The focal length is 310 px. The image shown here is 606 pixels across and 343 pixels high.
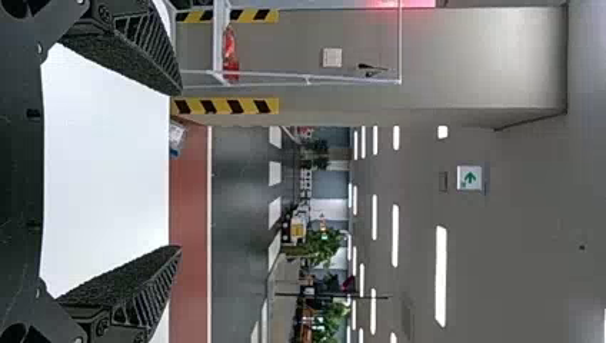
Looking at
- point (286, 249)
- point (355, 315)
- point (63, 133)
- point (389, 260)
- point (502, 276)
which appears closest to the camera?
point (63, 133)

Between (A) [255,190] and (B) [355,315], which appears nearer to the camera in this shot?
(A) [255,190]

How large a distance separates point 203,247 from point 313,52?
202.0cm

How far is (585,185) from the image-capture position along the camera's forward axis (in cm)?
185.2

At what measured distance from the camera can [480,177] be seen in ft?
9.620

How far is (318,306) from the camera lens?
41.799 ft

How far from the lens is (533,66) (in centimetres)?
200.5

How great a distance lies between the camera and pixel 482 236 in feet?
9.912

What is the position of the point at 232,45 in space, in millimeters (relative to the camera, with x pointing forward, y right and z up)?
(1934, -444, 785)

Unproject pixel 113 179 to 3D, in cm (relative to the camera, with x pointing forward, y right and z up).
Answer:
(43.6, -26.9, -1.3)

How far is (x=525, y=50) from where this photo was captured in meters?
2.010

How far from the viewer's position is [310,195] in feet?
41.221

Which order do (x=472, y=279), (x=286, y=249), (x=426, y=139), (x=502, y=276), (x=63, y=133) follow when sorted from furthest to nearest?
(x=286, y=249)
(x=426, y=139)
(x=472, y=279)
(x=502, y=276)
(x=63, y=133)

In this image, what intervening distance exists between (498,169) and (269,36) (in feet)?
7.469

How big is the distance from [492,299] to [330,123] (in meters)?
2.192

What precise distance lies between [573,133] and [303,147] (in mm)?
10863

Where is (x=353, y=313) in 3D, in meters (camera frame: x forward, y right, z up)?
(12.114, 1.989, -5.644)

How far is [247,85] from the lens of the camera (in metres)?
2.040

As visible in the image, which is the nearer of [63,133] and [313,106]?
[63,133]

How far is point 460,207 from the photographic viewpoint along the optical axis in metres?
3.491

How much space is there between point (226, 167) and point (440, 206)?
2.804 meters

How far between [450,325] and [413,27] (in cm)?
341.5

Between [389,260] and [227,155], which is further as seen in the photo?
[389,260]
